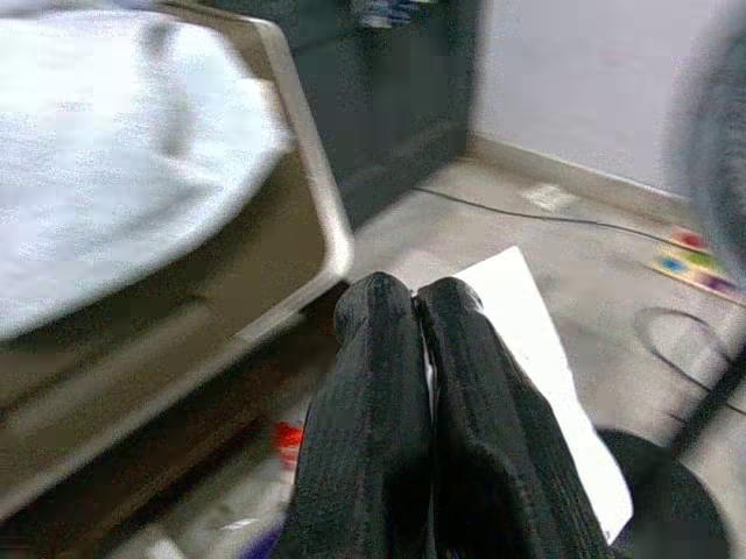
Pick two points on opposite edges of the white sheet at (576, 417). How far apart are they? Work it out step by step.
True size ≈ 7.3 cm
Endpoints: (485, 260), (631, 512)
Size in the image = sqrt((631 - 485)^2 + (512 - 260)^2) = 291 px
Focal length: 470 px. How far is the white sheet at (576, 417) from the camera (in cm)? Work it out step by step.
Depth = focal length * true size / size in the image = 470 * 7.3 / 291 = 11.8 cm
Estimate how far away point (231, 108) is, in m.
0.28
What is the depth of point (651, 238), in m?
1.15
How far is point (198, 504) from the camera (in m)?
0.79
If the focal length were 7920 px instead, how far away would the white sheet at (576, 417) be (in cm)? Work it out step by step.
Depth = focal length * true size / size in the image = 7920 * 7.3 / 291 = 198.7 cm
